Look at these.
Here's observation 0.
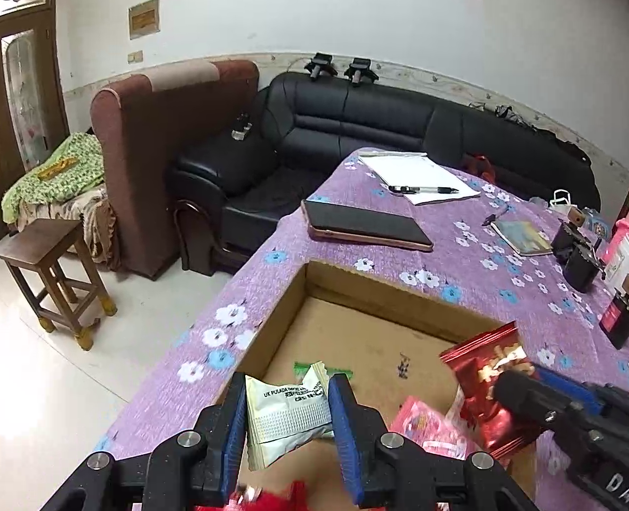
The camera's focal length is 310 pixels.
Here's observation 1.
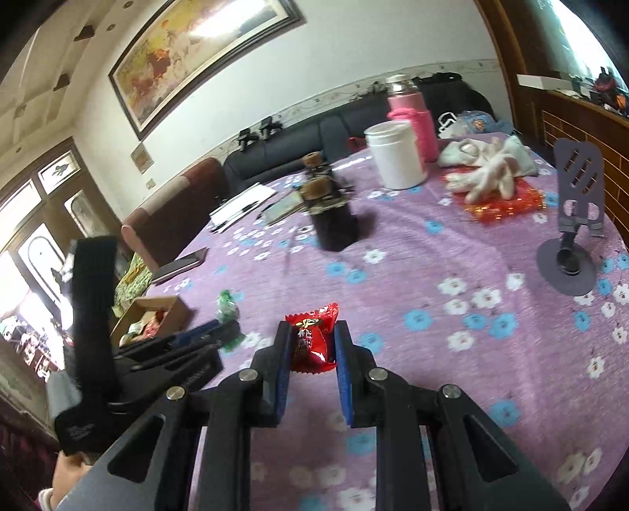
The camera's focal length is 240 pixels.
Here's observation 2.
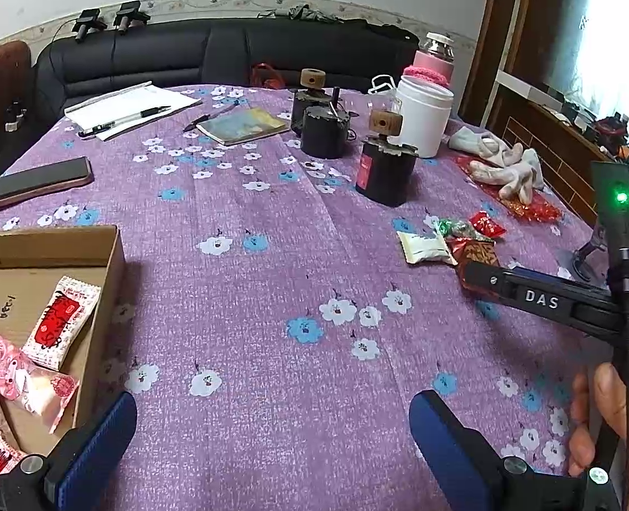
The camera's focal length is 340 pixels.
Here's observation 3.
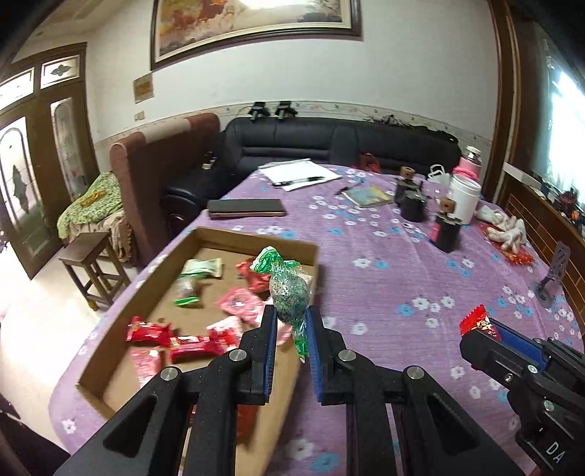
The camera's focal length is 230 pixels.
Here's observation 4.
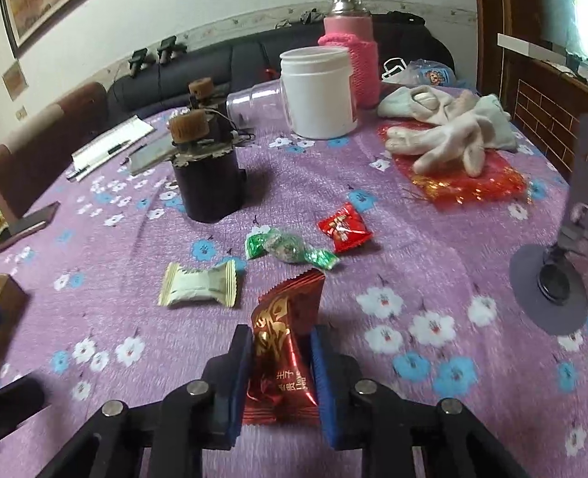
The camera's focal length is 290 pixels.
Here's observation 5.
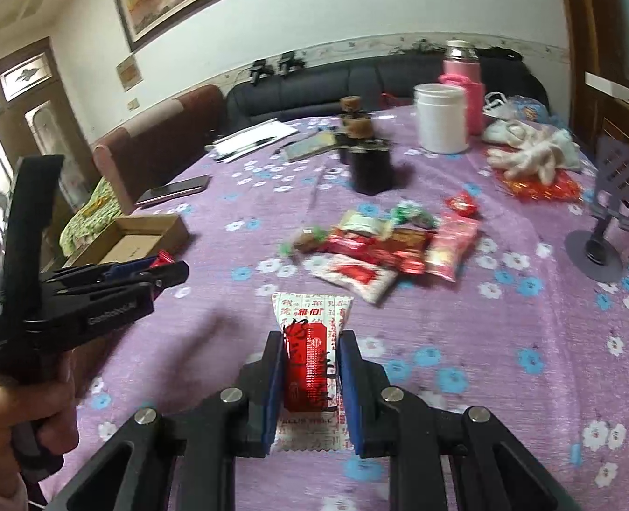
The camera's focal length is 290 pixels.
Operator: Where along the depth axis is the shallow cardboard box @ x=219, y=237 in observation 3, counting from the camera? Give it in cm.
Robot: approx. 34.6cm
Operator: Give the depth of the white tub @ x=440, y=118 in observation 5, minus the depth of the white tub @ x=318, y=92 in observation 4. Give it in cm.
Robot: 8.9cm
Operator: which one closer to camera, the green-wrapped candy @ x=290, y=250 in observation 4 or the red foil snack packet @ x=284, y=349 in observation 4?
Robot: the red foil snack packet
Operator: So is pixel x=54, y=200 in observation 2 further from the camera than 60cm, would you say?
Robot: no
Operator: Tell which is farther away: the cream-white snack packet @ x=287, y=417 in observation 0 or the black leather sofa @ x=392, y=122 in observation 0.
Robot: the black leather sofa
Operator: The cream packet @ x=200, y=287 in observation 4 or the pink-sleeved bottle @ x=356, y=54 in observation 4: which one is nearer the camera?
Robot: the cream packet
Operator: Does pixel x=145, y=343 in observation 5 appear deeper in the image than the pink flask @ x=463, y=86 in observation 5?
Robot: no
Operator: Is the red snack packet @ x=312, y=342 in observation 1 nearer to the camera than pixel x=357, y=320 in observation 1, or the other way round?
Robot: the red snack packet @ x=312, y=342 in observation 1
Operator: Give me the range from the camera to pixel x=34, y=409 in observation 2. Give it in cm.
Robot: approx. 12.5cm
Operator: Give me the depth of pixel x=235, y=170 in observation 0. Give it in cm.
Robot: approx. 116.9cm
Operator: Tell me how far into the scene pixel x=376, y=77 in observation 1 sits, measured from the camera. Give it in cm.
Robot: approx. 116.4cm
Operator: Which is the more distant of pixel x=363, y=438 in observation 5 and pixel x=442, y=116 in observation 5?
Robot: pixel x=442, y=116 in observation 5
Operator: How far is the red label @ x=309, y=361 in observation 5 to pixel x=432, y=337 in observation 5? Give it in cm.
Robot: approx. 13.1cm
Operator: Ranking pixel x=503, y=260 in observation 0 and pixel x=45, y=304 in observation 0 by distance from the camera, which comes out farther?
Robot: pixel x=45, y=304 in observation 0
